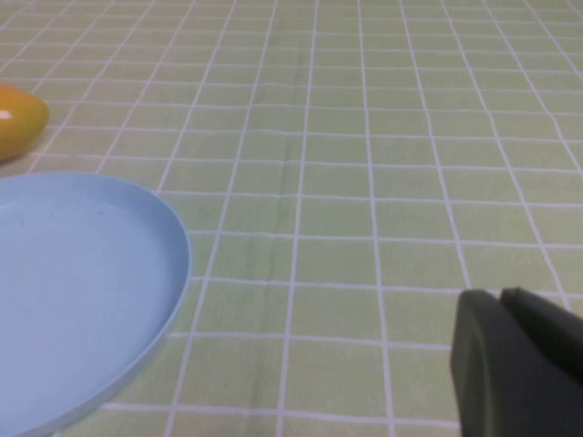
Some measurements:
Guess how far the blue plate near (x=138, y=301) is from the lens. Maybe 30.2 centimetres.
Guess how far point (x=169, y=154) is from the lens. Maybe 42.1 centimetres.
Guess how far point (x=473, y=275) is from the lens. Maybe 32.1 centimetres.
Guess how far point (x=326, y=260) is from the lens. Maybe 33.0 centimetres.
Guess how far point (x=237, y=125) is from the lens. Maybe 45.6 centimetres.
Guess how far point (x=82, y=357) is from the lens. Maybe 27.5 centimetres.
